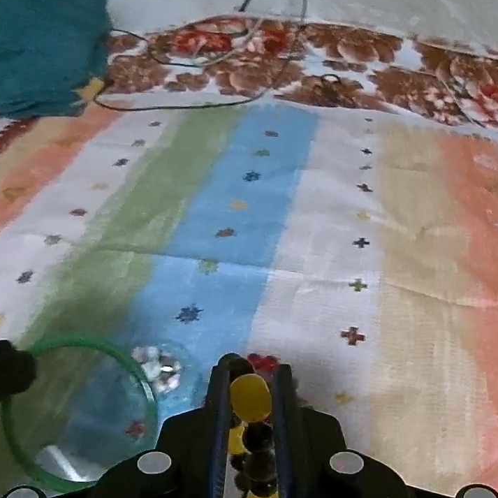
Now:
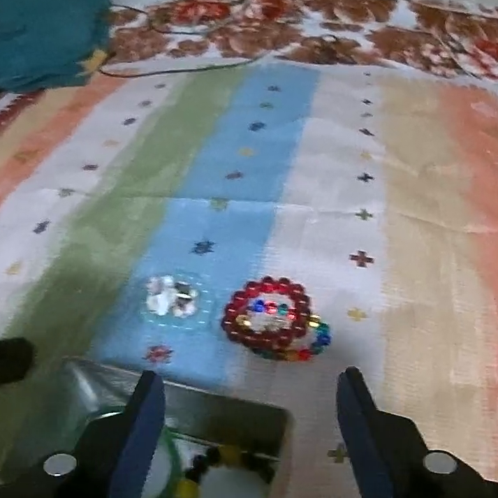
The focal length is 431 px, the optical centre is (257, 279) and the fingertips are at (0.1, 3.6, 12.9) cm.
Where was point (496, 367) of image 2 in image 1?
[482, 454]
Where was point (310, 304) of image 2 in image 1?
[296, 387]
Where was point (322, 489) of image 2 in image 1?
out of view
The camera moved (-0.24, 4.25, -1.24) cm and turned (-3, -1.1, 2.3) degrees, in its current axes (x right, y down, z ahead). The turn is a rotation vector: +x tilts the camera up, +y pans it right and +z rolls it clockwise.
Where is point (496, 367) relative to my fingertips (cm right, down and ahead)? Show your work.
Match in image 1: (482, 454)
Lens distortion: too large to triangulate
Estimated depth ≈ 28.0 cm
Right of the camera ≈ 17.7 cm
Down from the camera ≈ 6.5 cm
From the fingertips = (right, down, depth) - fingertips = (17.7, 6.5, 28.0) - (0.1, 3.6, 12.9) = (17.6, 2.9, 15.1) cm
Between the fingers? no
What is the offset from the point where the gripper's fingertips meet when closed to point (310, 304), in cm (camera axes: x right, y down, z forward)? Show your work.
Match in image 1: (296, 387)
Lens distortion: small
With the camera's turn undone = (296, 387) rotated by (3, 1.1, -2.3) degrees = (308, 362)
Shift in y = 362 - 304 = 58 px
Pixels from centre = 362 - 279 = 83 px
Depth = (focal length * move down - pixels from centre * move ahead) / shift = (431 * 4.25 - 83 * (-1.24)) / 58 = (1831.75 - (-102.92)) / 58 = 1934.67 / 58 = 33.4 cm
Right of the camera = (x - centre x) * depth / focal length = (310 - 257) * 33.4 / 431 = 4.1 cm
Down from the camera = (y - centre y) * depth / focal length = (304 - 279) * 33.4 / 431 = 1.9 cm
From the fingertips = (right, down, depth) - fingertips = (4.1, 1.9, 33.4) - (0.1, 3.6, 12.9) = (4.0, -1.7, 20.5) cm
Between the fingers? no
